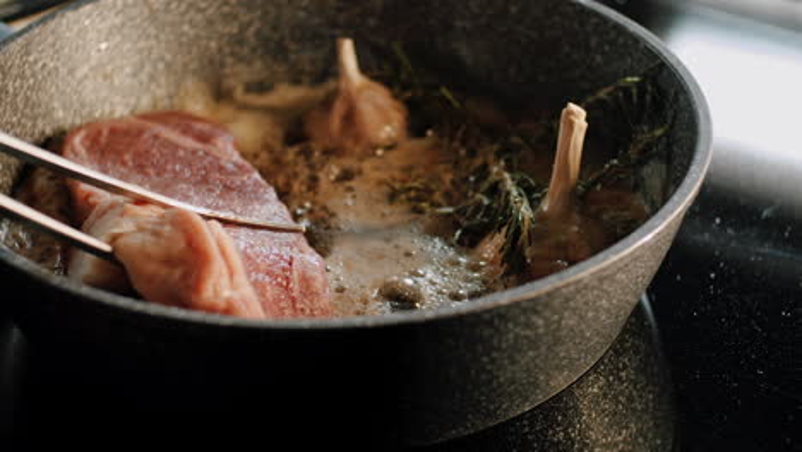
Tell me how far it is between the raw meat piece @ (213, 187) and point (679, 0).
Straight line: 26.3 centimeters.
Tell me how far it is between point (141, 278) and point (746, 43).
Straight line: 32.7 centimeters.
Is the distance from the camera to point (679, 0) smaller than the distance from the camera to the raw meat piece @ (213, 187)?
no
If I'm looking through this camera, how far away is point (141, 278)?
Roughly 38.4 centimeters.
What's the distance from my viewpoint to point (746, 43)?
Approximately 58.4 centimeters.
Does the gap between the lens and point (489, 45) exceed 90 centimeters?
no
